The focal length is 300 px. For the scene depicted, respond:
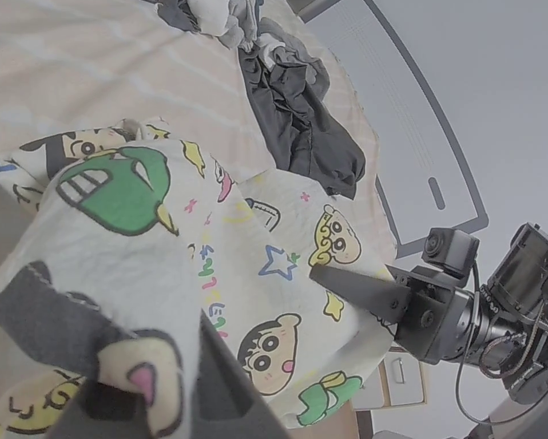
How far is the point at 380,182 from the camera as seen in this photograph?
1533 mm

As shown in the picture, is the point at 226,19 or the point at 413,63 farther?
the point at 413,63

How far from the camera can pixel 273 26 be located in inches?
24.95

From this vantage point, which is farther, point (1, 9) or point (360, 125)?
point (360, 125)

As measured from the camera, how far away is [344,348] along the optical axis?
212mm

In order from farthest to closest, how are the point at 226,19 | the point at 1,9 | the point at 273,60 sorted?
the point at 273,60 → the point at 226,19 → the point at 1,9

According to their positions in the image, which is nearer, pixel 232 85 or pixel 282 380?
pixel 282 380

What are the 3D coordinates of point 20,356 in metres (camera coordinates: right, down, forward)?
(-0.126, 0.085, 0.119)

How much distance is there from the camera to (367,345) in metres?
0.21

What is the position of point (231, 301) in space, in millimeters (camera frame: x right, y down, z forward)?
(-22, 47, 172)

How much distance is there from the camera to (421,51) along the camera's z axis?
1.41 meters

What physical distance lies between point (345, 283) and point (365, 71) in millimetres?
1615

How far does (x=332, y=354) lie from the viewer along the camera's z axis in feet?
0.68

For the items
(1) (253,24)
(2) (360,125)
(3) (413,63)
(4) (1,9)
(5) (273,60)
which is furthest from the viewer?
(3) (413,63)

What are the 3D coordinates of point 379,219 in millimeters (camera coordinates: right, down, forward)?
(414, 9, 1214)

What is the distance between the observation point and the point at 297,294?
18.8 cm

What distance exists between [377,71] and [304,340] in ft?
5.42

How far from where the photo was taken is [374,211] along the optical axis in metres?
1.16

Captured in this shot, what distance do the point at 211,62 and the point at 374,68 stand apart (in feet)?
4.49

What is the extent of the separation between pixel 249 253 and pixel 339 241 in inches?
2.83

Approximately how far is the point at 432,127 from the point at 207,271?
5.161 feet

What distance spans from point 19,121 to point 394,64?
1.72 m

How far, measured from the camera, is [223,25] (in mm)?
428
